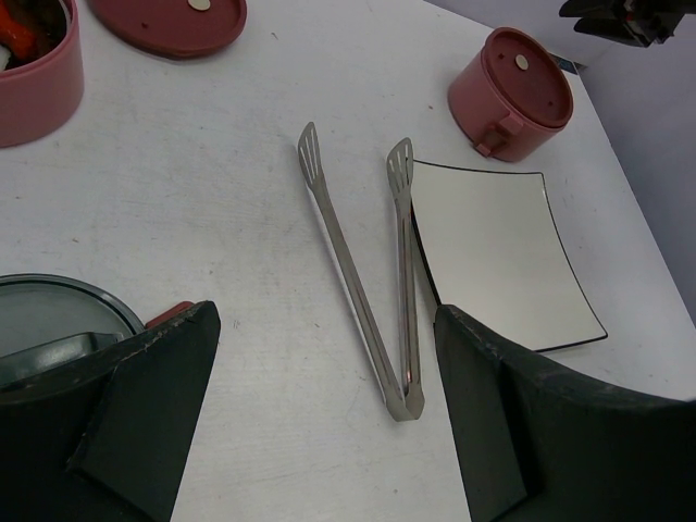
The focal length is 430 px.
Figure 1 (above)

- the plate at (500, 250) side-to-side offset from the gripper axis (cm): right: 18.0
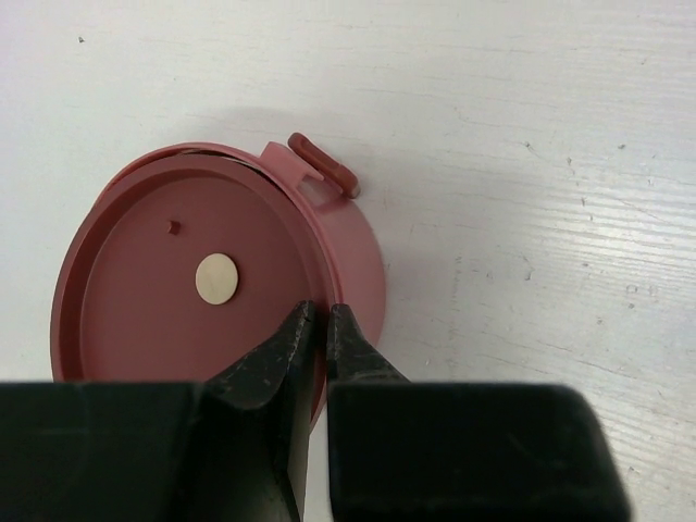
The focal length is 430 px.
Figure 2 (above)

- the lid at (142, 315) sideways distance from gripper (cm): left: 8.4
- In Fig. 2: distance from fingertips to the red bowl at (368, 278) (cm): 5.8
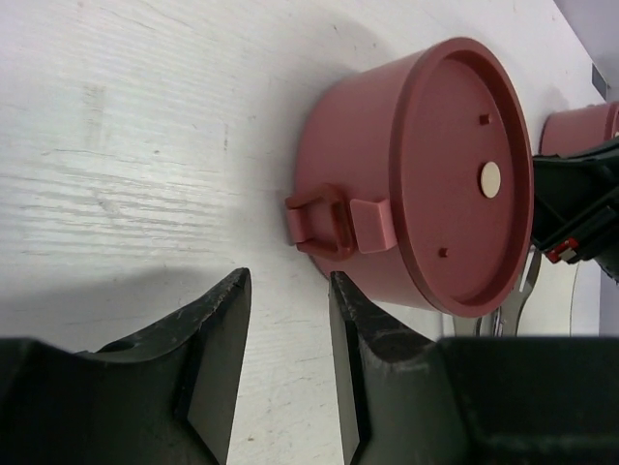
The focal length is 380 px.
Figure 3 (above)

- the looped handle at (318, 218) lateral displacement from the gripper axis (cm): right: 1.3
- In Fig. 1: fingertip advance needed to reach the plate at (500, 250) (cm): 22.8
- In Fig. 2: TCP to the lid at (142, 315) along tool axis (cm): 2.2
